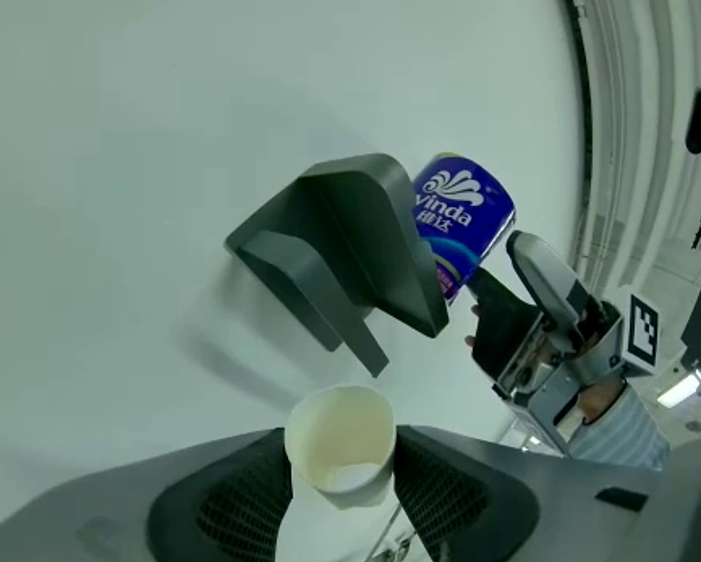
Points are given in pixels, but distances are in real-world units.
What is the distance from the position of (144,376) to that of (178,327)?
0.176ft

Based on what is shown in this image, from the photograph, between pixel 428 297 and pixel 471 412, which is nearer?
pixel 428 297

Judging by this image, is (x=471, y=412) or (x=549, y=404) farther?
(x=471, y=412)

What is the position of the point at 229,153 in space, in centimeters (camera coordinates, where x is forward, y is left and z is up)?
(15.4, 8.4, 9.3)

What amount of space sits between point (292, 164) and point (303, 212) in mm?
40

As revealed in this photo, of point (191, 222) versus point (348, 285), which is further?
point (348, 285)

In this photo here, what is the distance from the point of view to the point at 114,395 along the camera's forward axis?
13.6cm

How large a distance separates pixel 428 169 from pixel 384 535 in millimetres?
1473

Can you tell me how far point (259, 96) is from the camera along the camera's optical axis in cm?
15.3

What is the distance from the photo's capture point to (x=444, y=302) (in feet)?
0.659

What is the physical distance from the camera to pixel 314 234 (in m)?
0.212

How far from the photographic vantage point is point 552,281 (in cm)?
14.9

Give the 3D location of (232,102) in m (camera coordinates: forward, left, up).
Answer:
(0.144, 0.080, 0.128)

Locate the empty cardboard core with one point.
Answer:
[342,454]

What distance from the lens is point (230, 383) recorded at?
0.664ft

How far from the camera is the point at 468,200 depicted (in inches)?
7.11

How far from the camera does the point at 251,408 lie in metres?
0.225

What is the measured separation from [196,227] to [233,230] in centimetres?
2.7
